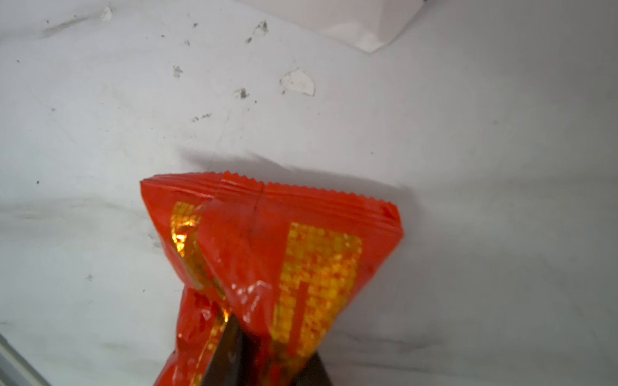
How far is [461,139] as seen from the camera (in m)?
0.096

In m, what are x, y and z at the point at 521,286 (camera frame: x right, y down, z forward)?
(0.062, 0.025, 0.099)

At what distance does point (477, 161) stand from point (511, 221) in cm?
1.9

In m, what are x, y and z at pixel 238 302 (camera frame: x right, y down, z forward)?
(-0.020, 0.027, 0.077)

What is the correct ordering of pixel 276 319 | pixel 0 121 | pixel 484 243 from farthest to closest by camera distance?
pixel 0 121 > pixel 484 243 > pixel 276 319

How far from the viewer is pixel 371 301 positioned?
0.106m

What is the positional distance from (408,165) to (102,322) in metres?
0.148

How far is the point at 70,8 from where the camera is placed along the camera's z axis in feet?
0.360

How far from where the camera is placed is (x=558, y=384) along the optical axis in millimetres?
101

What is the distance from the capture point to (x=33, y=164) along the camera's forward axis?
4.79 inches

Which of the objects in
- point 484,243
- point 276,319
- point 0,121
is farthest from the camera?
point 0,121

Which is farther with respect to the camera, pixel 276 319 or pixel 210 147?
pixel 210 147

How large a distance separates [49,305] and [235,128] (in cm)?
13.1

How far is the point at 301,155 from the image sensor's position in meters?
0.102

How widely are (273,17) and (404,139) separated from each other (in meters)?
0.061

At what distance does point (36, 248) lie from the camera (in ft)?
0.416

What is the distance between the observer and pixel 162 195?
0.089m

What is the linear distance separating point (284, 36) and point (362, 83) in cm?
3.2

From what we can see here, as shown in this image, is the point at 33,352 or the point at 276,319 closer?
the point at 276,319

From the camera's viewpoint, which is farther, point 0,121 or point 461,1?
point 0,121

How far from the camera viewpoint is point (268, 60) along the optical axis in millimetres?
100

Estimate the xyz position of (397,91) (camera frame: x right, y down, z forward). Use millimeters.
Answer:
(28, -31, 96)
